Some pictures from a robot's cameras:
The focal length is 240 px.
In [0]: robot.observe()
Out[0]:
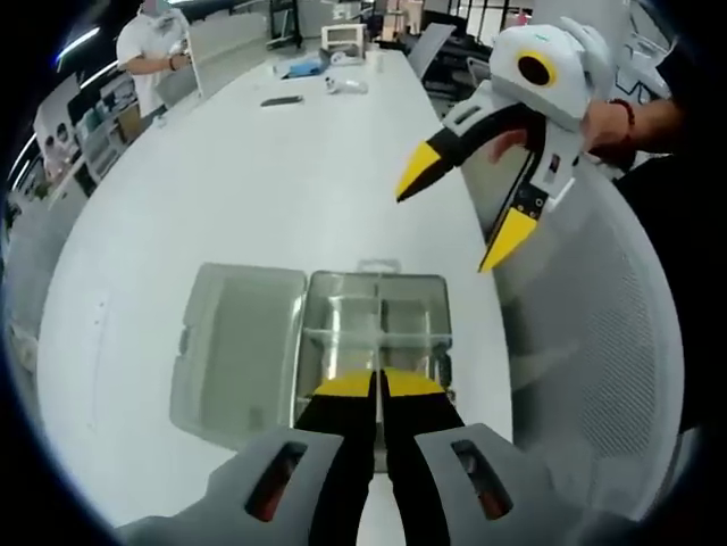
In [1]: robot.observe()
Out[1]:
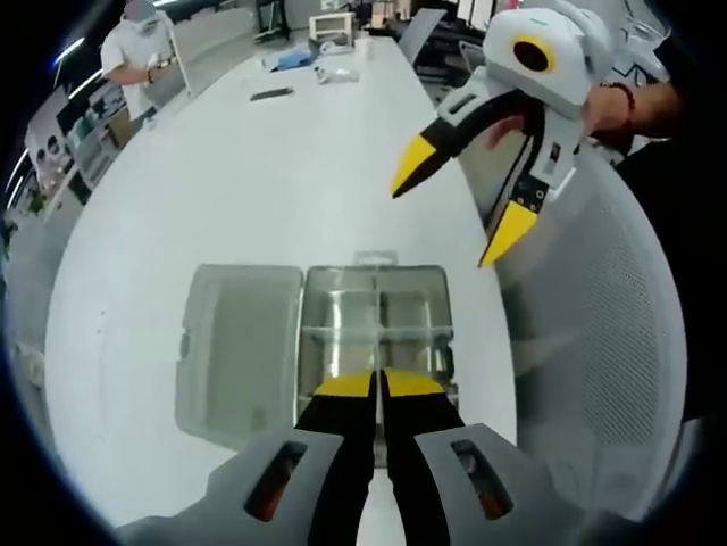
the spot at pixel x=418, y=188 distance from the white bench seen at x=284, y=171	0.20 metres
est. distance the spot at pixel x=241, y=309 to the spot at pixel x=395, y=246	0.17 metres
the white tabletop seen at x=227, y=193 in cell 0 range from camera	0.32 metres
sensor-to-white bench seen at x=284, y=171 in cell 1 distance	0.32 metres
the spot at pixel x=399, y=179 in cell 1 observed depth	0.17 metres
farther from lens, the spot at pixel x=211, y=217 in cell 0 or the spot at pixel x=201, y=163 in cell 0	the spot at pixel x=201, y=163 in cell 0
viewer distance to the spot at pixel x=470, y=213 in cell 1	0.29 metres
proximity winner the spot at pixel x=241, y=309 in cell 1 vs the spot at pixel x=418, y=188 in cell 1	the spot at pixel x=241, y=309 in cell 1
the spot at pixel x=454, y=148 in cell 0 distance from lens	0.16 metres
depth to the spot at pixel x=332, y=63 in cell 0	0.72 metres
